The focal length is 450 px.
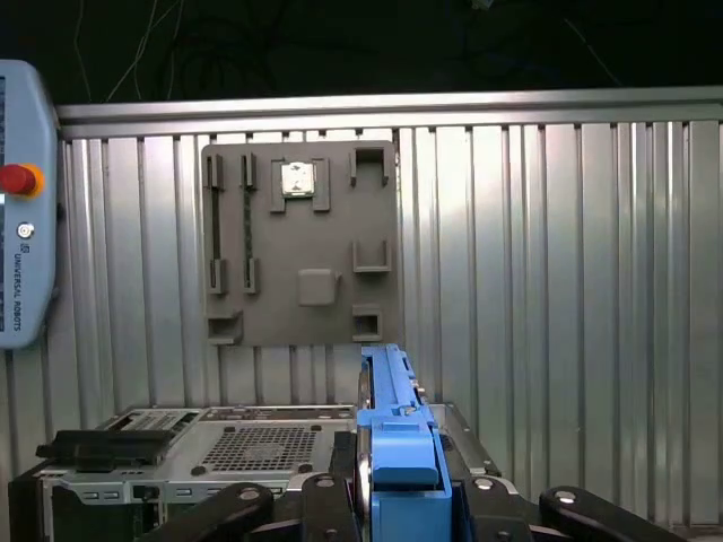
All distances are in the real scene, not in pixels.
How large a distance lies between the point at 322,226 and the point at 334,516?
401 millimetres

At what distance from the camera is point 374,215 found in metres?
0.481

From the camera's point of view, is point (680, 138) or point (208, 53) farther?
point (208, 53)

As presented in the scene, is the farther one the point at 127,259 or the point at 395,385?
the point at 127,259

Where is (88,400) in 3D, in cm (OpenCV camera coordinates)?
(-30.5, 13.9, 49.5)

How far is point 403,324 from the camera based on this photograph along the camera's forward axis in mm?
494

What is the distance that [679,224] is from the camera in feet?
1.605

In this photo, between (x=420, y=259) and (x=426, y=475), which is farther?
(x=420, y=259)

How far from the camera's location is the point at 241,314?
476 millimetres

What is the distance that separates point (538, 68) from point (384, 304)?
1.144 metres

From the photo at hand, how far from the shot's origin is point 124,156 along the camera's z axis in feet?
1.589

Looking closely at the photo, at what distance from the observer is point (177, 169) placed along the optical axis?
1.599 ft

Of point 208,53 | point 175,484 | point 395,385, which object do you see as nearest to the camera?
point 395,385

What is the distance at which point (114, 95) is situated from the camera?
131.1 cm

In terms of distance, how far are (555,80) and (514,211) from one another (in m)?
1.037

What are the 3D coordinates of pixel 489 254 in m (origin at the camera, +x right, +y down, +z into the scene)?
(0.141, -0.024, 0.490)

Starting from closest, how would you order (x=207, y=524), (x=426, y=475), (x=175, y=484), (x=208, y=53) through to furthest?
(x=207, y=524) → (x=426, y=475) → (x=175, y=484) → (x=208, y=53)

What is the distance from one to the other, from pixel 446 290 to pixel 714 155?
13.07 inches

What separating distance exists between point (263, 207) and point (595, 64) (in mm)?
1269

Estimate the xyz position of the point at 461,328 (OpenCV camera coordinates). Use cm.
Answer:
(11.0, 5.7, 49.2)

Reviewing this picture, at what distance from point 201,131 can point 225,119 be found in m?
0.029

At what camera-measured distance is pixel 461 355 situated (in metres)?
0.493

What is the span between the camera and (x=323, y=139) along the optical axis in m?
0.492
